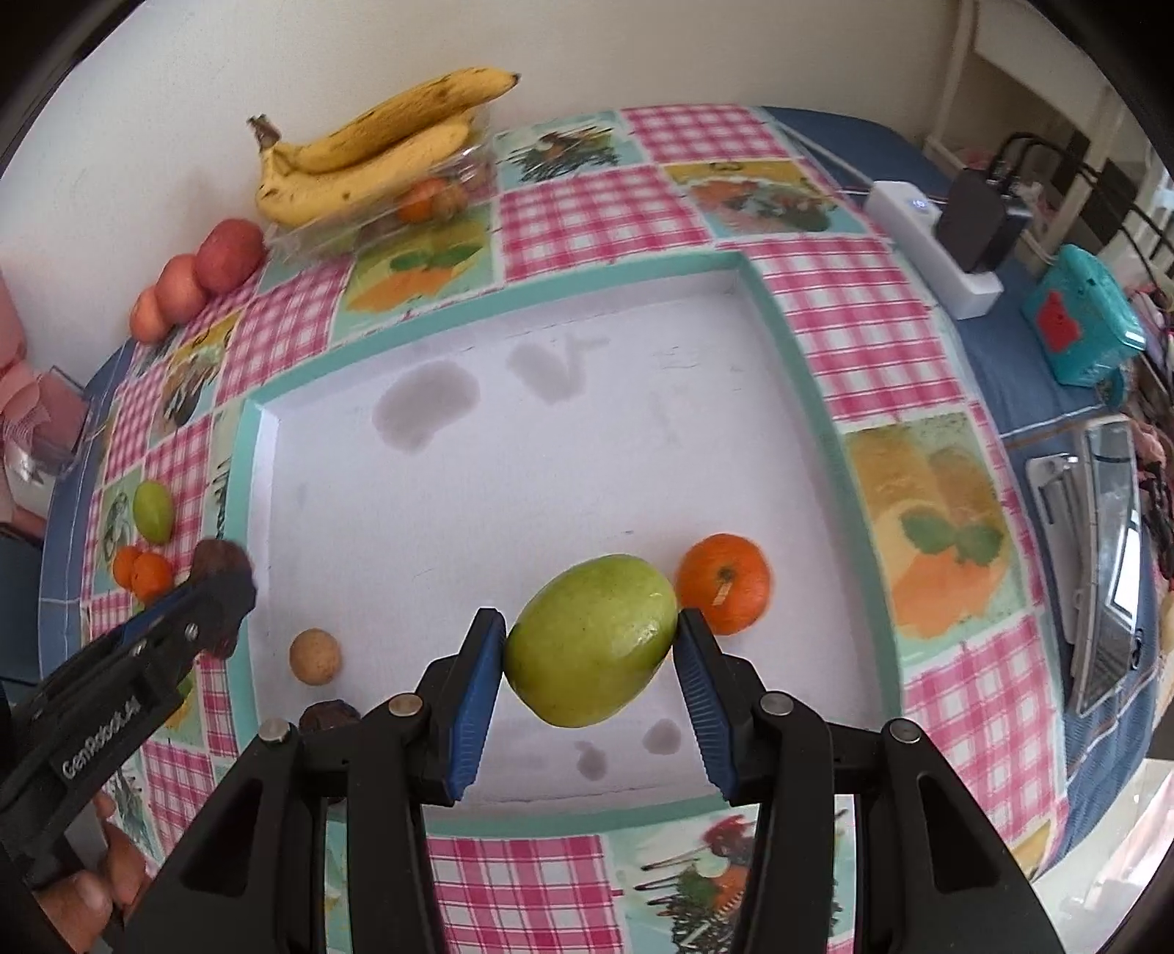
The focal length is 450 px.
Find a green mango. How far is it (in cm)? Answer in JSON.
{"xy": [585, 647], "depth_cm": 10.4}
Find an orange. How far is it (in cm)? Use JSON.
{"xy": [723, 577], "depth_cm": 14.7}
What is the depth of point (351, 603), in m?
0.192
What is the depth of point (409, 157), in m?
0.221
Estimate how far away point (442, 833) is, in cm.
13.5
